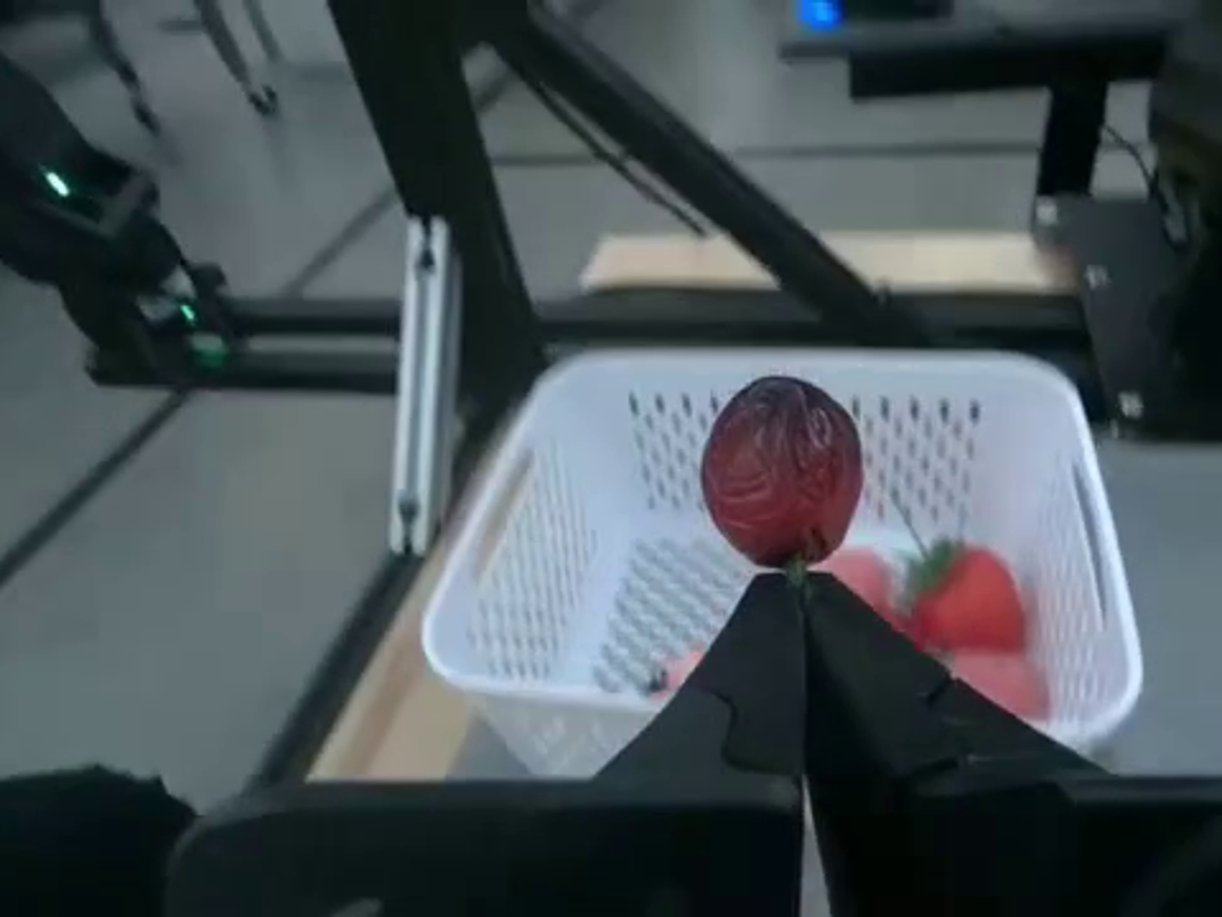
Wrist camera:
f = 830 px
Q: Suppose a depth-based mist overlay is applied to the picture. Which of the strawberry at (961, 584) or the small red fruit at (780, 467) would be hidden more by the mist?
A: The strawberry.
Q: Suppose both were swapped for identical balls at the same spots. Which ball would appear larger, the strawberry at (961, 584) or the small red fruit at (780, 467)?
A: The small red fruit.
